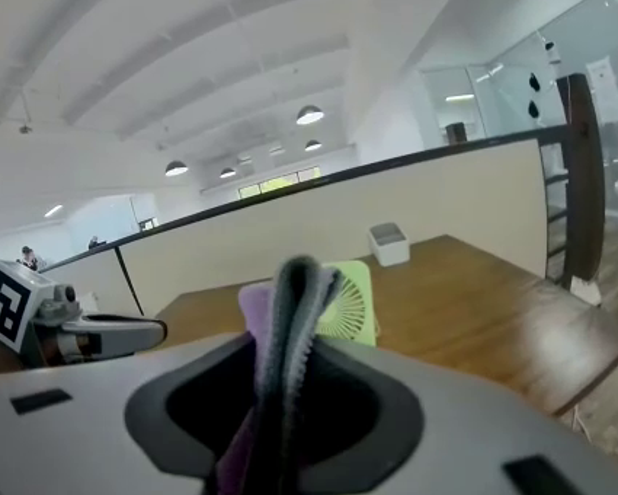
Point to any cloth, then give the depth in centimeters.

<282, 332>, 9 centimeters

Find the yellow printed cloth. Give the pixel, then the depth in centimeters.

Not in view

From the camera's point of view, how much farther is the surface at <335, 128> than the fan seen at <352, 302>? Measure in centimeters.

507

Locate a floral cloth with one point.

Not visible

